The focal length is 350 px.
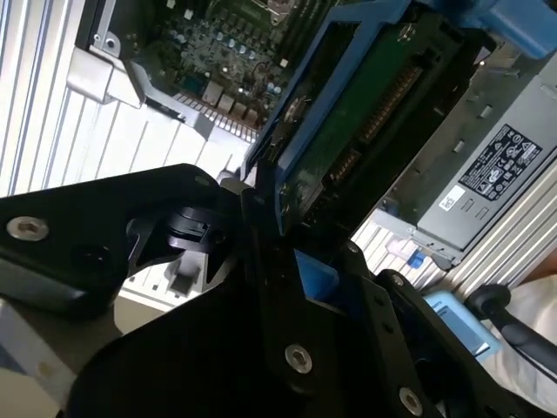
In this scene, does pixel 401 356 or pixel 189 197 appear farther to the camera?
pixel 189 197

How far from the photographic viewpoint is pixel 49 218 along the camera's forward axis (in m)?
0.07

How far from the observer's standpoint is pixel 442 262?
38.4 cm

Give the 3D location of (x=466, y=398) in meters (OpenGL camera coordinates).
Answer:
(0.047, -0.048, -0.085)

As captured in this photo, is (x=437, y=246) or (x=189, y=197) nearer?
(x=189, y=197)

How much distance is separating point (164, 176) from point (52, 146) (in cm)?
46.5

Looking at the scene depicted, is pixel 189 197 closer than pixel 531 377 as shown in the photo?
Yes

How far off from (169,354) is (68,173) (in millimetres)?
514

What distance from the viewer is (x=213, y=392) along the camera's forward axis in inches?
2.50

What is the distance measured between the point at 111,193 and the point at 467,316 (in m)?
0.67

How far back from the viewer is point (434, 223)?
0.35m

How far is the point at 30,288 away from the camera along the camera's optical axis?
64 millimetres

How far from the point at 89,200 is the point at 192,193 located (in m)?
0.03

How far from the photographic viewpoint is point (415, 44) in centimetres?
10.0

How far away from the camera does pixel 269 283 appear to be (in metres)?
0.08

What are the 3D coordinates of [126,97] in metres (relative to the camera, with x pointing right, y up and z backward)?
(-0.127, 0.093, -0.290)

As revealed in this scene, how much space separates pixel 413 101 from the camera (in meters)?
0.10

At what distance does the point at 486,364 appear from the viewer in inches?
36.02

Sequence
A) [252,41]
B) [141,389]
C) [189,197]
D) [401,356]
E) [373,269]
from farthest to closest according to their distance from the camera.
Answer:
1. [373,269]
2. [252,41]
3. [189,197]
4. [401,356]
5. [141,389]

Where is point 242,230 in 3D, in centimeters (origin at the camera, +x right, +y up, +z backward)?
(-1.0, -0.7, -10.5)

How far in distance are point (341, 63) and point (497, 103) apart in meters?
0.26

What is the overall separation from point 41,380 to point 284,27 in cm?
41.7

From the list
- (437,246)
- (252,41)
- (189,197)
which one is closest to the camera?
(189,197)
